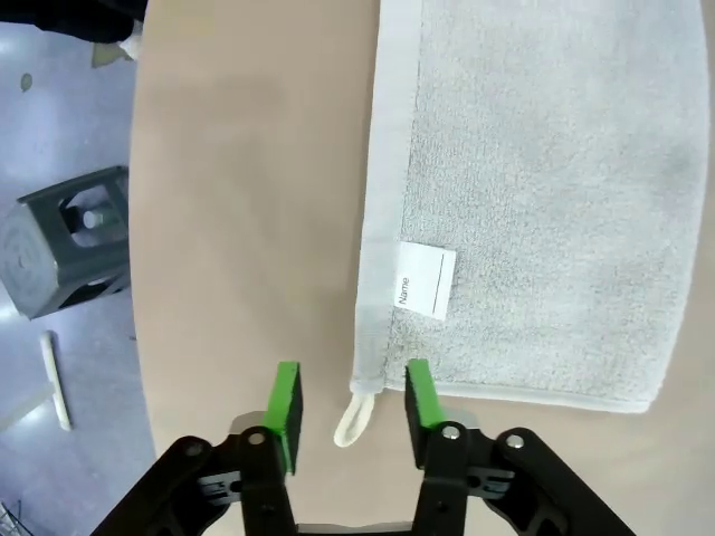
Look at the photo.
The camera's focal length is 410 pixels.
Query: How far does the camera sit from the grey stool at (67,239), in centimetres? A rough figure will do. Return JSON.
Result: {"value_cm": 80}
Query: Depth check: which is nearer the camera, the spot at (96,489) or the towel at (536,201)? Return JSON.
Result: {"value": "towel at (536,201)"}
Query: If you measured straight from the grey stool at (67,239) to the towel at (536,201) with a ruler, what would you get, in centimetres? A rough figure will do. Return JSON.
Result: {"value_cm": 100}
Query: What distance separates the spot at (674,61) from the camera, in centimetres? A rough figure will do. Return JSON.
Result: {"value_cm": 14}
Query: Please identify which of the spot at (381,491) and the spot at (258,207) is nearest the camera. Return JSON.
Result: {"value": "spot at (258,207)"}
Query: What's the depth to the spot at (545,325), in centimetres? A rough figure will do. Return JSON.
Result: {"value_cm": 19}
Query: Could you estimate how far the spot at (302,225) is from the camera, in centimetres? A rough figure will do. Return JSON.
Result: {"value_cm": 19}
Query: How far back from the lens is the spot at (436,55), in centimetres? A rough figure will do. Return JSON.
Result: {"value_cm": 16}
